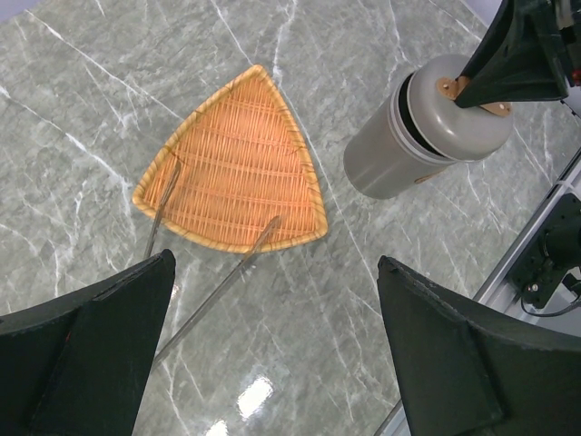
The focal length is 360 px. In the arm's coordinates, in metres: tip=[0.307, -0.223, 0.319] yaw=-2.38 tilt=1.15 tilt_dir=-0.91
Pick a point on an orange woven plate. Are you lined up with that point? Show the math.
Orange woven plate: pixel (247, 174)
Going straight down, the gripper lands at: (234, 295)
Gap right in the picture: about 0.009 m
Gap up in the picture: about 0.154 m
Picture right, in the arm's axes = (cos(yaw), sin(yaw)) = (cos(-2.38), sin(-2.38)) = (-0.724, -0.690)
Picture up, in the arm's axes = (-sin(yaw), cos(yaw)) = (0.690, -0.724)
Move = gap right * picture right + gap up * picture up = 0.009 * (-0.724, -0.690) + 0.154 * (0.690, -0.724) = (0.100, -0.118) m
New position = tip + move = (0.307, -0.223) + (0.100, -0.118) = (0.407, -0.341) m
Distance to move = sqrt(0.100^2 + (-0.118)^2) = 0.155 m
Lined up (within 0.02 m)? 0.155 >= 0.02, so no
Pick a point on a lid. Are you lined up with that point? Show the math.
Lid: pixel (468, 133)
Going straight down, the gripper lands at: (234, 295)
Gap right in the picture: about 0.191 m
Gap up in the picture: about 0.137 m
Picture right, in the arm's axes = (cos(yaw), sin(yaw)) = (cos(-2.38), sin(-2.38)) = (-0.724, -0.690)
Picture up, in the arm's axes = (-sin(yaw), cos(yaw)) = (0.690, -0.724)
Move = gap right * picture right + gap up * picture up = 0.191 * (-0.724, -0.690) + 0.137 * (0.690, -0.724) = (-0.044, -0.231) m
New position = tip + move = (0.307, -0.223) + (-0.044, -0.231) = (0.263, -0.454) m
Distance to move = sqrt((-0.044)^2 + (-0.231)^2) = 0.235 m
Lined up (within 0.02 m)? 0.235 >= 0.02, so no
